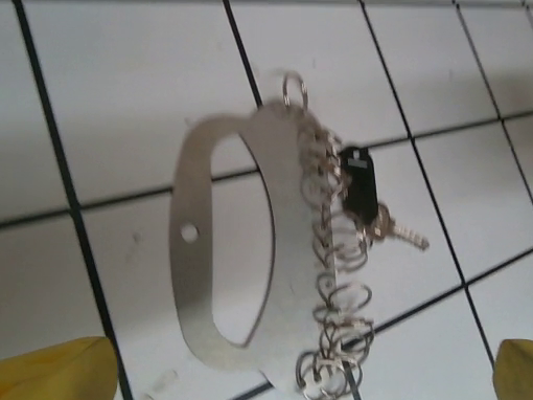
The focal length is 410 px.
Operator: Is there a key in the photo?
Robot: Yes, there is a key with a black head.
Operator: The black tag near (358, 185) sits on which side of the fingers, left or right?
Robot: right
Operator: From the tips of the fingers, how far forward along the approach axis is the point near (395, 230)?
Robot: ~14.5 centimeters
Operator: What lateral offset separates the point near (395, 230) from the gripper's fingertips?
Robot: 5.5 centimeters to the right
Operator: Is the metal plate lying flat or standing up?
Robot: The metal plate is lying flat on the tiles.
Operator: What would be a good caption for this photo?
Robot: A metal key holder with many rings lies on a white tiled surface.
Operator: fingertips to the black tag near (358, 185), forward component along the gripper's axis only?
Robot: ~15.1 centimeters
